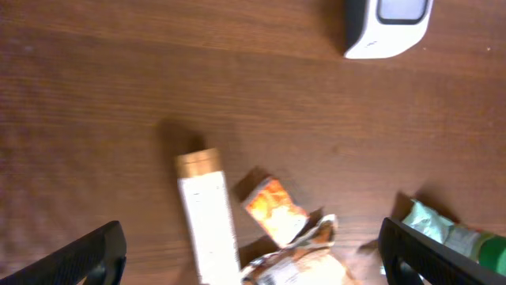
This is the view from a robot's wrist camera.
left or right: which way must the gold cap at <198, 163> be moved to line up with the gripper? right
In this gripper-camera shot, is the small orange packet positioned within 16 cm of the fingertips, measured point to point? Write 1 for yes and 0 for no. 0
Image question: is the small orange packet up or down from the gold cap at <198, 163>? down
